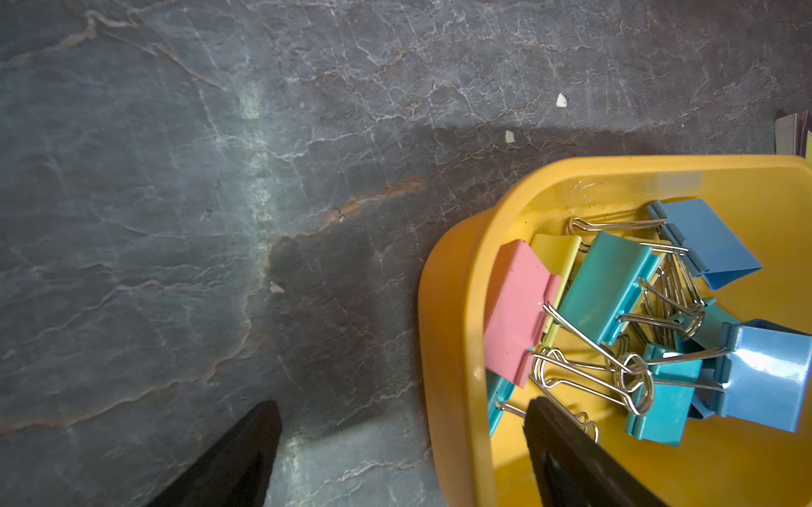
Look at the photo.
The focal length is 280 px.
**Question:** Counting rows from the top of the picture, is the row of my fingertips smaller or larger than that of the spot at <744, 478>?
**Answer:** The row number is smaller for the fingertips.

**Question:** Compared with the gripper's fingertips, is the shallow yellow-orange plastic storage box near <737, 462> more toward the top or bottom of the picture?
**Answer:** The shallow yellow-orange plastic storage box near <737, 462> is closer to the bottom edge than the gripper's fingertips.

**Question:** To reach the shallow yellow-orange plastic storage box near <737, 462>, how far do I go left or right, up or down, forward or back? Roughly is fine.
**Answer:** Should be 195 millimeters to the right, 90 millimeters down and 33 millimeters forward.

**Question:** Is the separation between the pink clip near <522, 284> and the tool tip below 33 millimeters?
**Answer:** no

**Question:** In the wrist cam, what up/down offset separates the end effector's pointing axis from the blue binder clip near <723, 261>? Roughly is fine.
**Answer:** Nudge it 12 millimeters up.

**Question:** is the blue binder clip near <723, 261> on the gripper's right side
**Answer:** yes

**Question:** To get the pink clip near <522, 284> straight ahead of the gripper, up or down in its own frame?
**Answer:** For pointing at the pink clip near <522, 284>, the required vertical shift in the end effector's frame is up.

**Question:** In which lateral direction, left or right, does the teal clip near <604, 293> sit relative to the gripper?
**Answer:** Right, judging by the image.

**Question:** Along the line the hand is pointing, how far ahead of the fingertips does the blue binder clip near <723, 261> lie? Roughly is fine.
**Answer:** About 76 millimeters, forward only.

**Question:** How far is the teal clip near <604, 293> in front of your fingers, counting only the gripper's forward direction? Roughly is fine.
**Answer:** Around 55 millimeters forward.

